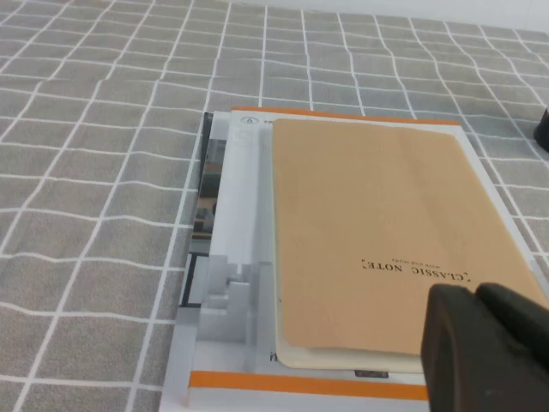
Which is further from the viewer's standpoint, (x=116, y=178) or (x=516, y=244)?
(x=116, y=178)

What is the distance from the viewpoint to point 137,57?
528 mm

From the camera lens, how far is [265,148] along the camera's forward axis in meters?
0.379

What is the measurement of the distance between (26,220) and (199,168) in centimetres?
12.2

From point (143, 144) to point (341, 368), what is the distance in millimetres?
248

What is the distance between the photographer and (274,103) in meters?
0.474

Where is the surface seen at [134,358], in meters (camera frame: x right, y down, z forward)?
(-0.067, 0.072, 0.259)

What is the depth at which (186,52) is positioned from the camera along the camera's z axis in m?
0.547

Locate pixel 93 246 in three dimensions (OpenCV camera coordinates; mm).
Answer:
(-106, 20, 316)

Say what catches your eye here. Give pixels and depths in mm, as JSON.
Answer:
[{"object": "notebook", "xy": [377, 233], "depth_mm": 298}]

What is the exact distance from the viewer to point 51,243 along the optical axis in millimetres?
315

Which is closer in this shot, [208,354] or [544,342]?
[544,342]

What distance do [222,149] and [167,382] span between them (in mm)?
201

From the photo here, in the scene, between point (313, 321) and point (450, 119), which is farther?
point (450, 119)

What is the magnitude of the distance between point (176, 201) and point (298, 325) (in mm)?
151

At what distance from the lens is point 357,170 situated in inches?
13.68

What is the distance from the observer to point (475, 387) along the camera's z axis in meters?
0.071

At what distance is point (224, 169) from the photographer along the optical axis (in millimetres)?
360
